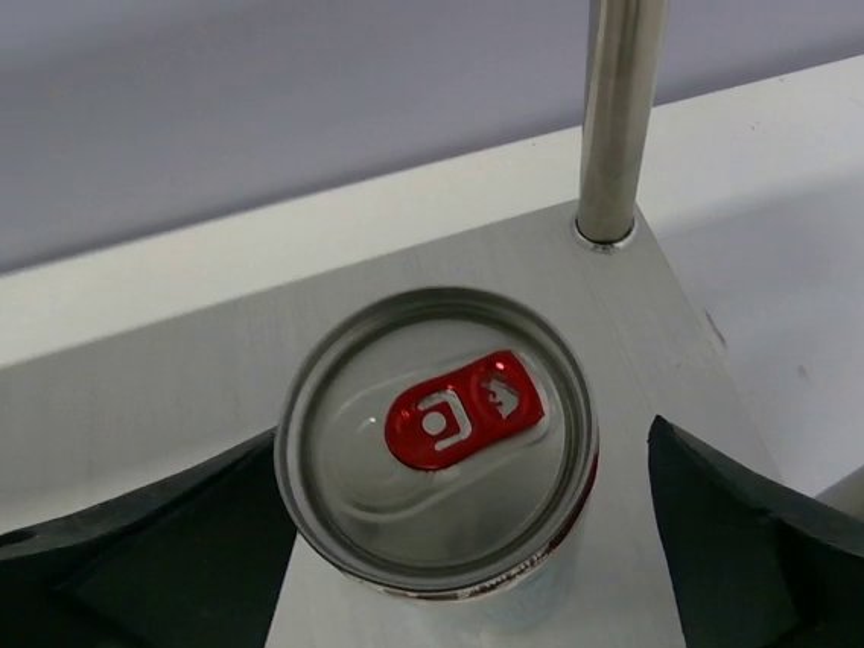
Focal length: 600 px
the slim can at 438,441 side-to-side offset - 4 mm left
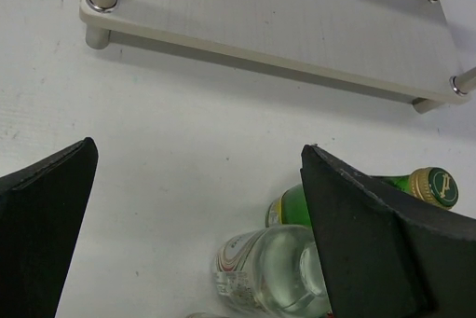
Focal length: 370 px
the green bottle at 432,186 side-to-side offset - 143 mm right
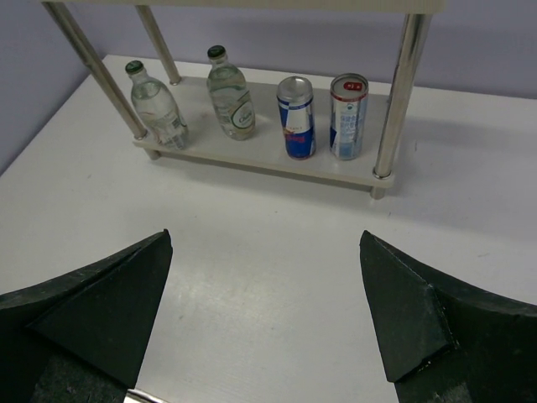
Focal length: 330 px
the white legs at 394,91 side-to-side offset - 141 mm right
